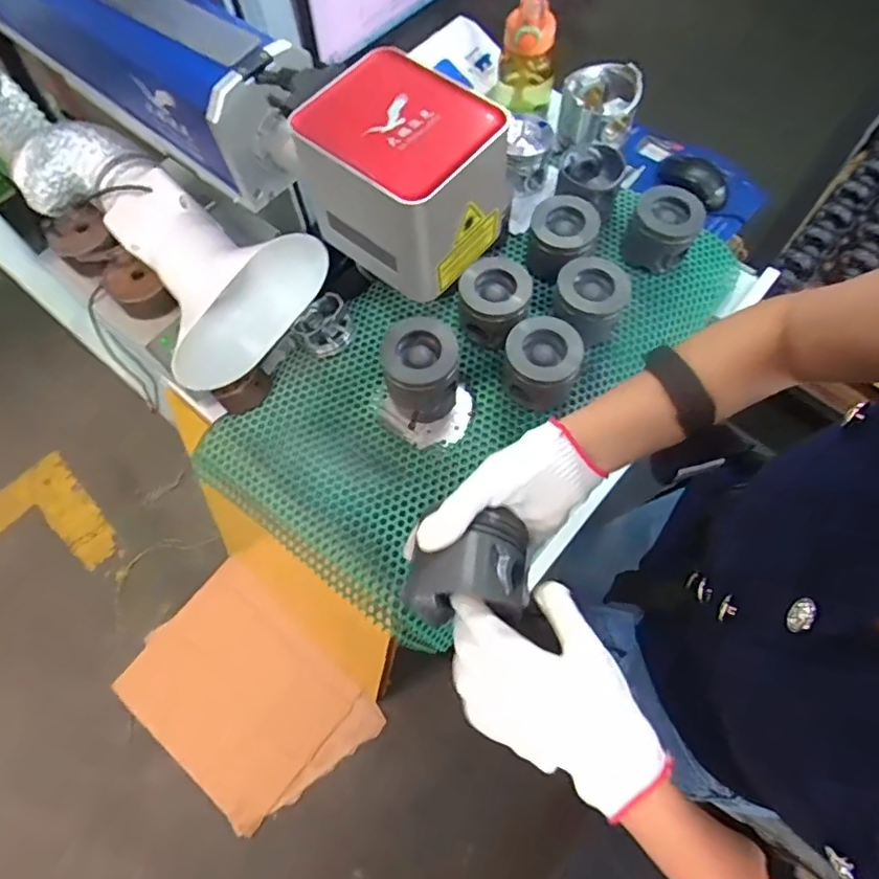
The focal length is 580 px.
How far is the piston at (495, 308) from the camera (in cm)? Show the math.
Edge pixels: (495, 256), (495, 349)
Physical span ~ 11.9 cm
Apparent span = 349 - 256 = 93 px
Distance from the camera = focal length * physical span / apparent span = 580 * 11.9 / 93 = 74.2 cm
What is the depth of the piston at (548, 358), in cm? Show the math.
Edge pixels: (543, 315), (543, 412)
Physical span ~ 11.8 cm
Apparent span = 412 - 315 = 97 px
Distance from the camera = focal length * physical span / apparent span = 580 * 11.8 / 97 = 70.6 cm
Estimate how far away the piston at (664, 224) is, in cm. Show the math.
Edge pixels: (682, 188), (642, 270)
Physical span ~ 12.3 cm
Apparent span = sqrt((682 - 642)**2 + (270 - 188)**2) = 91 px
Distance from the camera = focal length * physical span / apparent span = 580 * 12.3 / 91 = 78.4 cm
